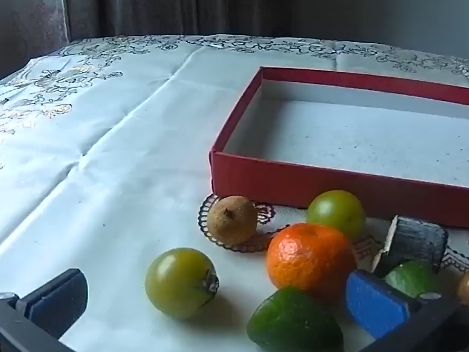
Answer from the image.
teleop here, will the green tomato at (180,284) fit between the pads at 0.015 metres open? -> no
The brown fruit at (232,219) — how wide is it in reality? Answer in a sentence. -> Edge to edge, the brown fruit at (232,219) spans 0.028 metres.
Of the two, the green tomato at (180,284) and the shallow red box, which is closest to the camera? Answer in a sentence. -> In the depth comparison of the green tomato at (180,284) and the shallow red box, the closer one is the green tomato.
